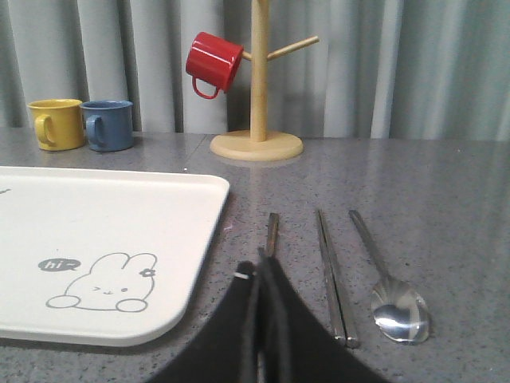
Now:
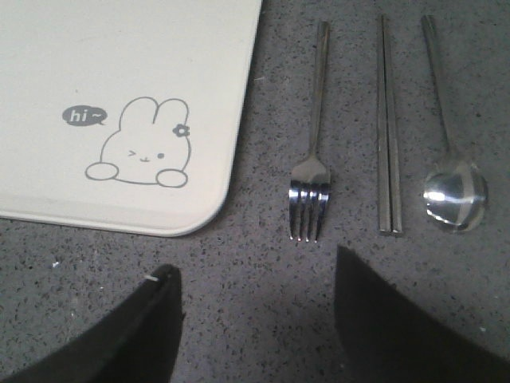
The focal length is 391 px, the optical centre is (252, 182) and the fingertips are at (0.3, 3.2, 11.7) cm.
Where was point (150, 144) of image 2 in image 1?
[116, 282]
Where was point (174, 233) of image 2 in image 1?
[123, 345]
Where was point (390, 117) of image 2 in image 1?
[332, 262]
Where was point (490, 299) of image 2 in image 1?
out of view
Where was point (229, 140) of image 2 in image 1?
[190, 277]
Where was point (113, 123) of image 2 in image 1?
[85, 269]
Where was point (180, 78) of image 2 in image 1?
[153, 241]
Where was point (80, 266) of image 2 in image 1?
[14, 381]
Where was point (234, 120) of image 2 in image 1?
[197, 264]
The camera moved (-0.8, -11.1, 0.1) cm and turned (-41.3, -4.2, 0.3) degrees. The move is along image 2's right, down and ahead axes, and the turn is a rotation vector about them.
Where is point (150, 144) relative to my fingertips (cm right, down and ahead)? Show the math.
Match in image 1: (116, 282)
Lens distortion: small
With the camera's turn undone = (116, 282) rotated by (41.3, 4.2, -0.3) degrees = (138, -15)
Disparity in y = -15 − 144 = -159 px
Pixels from centre = -15 − 182 = -197 px
Depth = (focal length × move down − pixels from centre × move ahead) / disparity = (391 × (-11.1) − (-197) × 0.1) / (-159) = (-4340.1 − (-19.7)) / (-159) = -4320.4 / (-159) = 27.2 cm
Right of the camera = (x − centre x) × depth / focal length = (150 − 252) × 27.2 / 391 = -7.1 cm
Down from the camera = (y − centre y) × depth / focal length = (144 − 182) × 27.2 / 391 = -2.6 cm
Offset = (right, down, depth) − fingertips = (-7.1, -2.6, 27.2) − (0.3, 3.2, 11.7) = (-7.4, -5.8, 15.5) cm
Between the fingers? no
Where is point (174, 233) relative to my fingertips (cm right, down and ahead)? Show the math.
Match in image 1: (123, 345)
Lens distortion: small
With the camera's turn undone = (123, 345) rotated by (41.3, 4.2, -0.3) degrees = (158, 50)
Disparity in y = 50 − 233 = -183 px
Pixels from centre = 50 − 182 = -132 px
Depth = (focal length × move down − pixels from centre × move ahead) / disparity = (391 × (-11.1) − (-132) × 0.1) / (-183) = (-4340.1 − (-13.2)) / (-183) = -4326.9 / (-183) = 23.6 cm
Right of the camera = (x − centre x) × depth / focal length = (174 − 252) × 23.6 / 391 = -4.7 cm
Down from the camera = (y − centre y) × depth / focal length = (233 − 182) × 23.6 / 391 = 3.1 cm
Offset = (right, down, depth) − fingertips = (-4.7, 3.1, 23.6) − (0.3, 3.2, 11.7) = (-5.0, -0.1, 11.9) cm
Between the fingers? no
